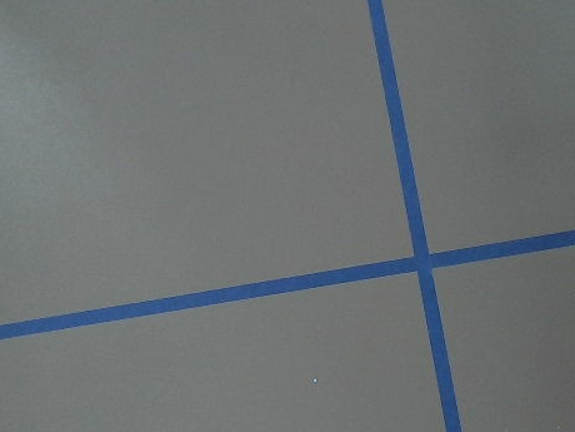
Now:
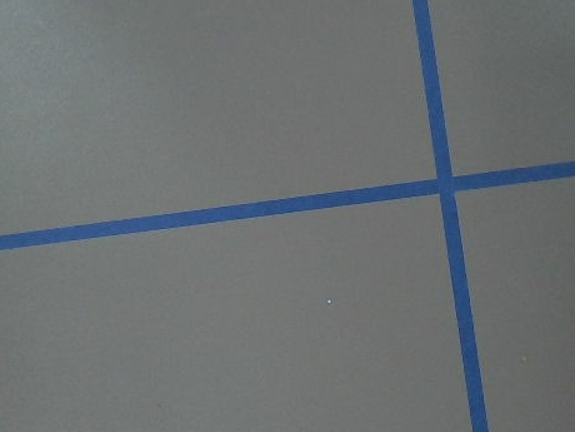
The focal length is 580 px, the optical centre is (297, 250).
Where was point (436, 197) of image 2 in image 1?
[414, 274]
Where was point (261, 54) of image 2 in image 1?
[240, 142]
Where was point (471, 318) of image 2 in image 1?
[453, 392]
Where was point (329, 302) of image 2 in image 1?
[315, 380]
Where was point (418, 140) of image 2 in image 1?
[394, 220]
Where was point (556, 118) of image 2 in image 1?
[526, 194]
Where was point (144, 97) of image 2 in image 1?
[130, 187]
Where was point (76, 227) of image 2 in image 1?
[69, 315]
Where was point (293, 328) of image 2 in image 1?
[281, 407]
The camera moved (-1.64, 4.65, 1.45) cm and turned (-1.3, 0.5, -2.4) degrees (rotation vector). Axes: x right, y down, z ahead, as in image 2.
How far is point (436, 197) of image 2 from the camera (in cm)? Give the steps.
Same point in image 1: (414, 274)
Lens distortion: small
Without the rotation = (414, 274) rotated by (1.3, -0.5, 2.4) degrees = (408, 266)
Shift in y = 266 − 197 = 69 px
Pixels from centre = 266 − 250 = 16 px
Depth = (focal length × move down − pixels from centre × move ahead) / shift = (580 × 4.65 − 16 × 1.45) / 69 = (2697 − 23.2) / 69 = 2673.8 / 69 = 38.8 cm
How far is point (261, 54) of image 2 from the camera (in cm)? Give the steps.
Same point in image 1: (240, 142)
Lens distortion: small
Without the rotation = (240, 142) rotated by (1.3, -0.5, 2.4) degrees = (239, 126)
Shift in y = 126 − 54 = 72 px
Pixels from centre = 126 − 250 = -124 px
Depth = (focal length × move down − pixels from centre × move ahead) / shift = (580 × 4.65 − (-124) × 1.45) / 72 = (2697 − (-179.8)) / 72 = 2876.8 / 72 = 40.0 cm
